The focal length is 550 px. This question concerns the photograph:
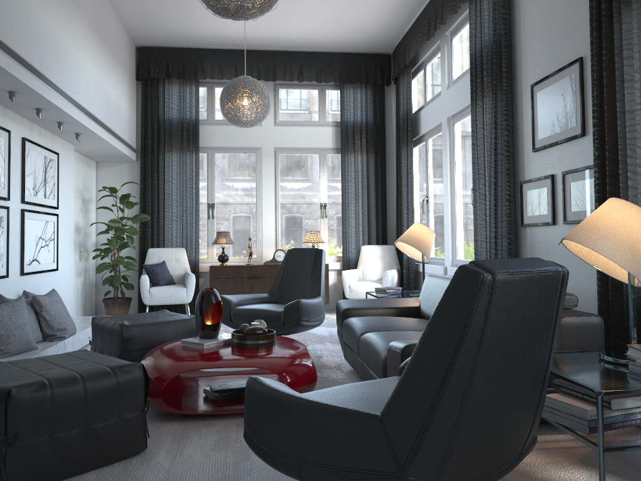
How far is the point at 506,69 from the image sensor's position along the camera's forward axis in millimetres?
4067

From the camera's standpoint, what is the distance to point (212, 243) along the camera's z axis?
653 centimetres

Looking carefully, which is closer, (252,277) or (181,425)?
(181,425)

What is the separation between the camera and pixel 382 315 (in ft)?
12.8

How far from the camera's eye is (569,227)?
3.39 metres

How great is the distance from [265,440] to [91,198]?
570 cm

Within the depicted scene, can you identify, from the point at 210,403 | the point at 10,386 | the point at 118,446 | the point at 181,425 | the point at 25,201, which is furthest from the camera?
the point at 25,201

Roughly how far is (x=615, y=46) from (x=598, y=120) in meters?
0.37

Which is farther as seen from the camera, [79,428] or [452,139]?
[452,139]

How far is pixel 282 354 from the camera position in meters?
2.87

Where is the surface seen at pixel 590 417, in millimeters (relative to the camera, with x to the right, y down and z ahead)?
(854, 629, 1753)

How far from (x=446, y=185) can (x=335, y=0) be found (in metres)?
2.17

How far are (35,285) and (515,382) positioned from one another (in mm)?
4326

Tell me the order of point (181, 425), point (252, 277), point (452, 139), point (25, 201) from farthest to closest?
point (252, 277) → point (452, 139) → point (25, 201) → point (181, 425)

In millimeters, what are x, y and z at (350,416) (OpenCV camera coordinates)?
(79, 514, 1437)

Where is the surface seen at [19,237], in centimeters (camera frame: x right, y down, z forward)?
(-234, 15, 431)

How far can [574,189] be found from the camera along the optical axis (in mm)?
3313

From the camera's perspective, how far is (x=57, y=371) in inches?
85.7

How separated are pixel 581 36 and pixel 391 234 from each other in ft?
13.8

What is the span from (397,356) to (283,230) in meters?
4.77

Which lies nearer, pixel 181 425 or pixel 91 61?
pixel 181 425

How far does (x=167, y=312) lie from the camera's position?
13.2ft

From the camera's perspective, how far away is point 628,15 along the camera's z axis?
2713mm
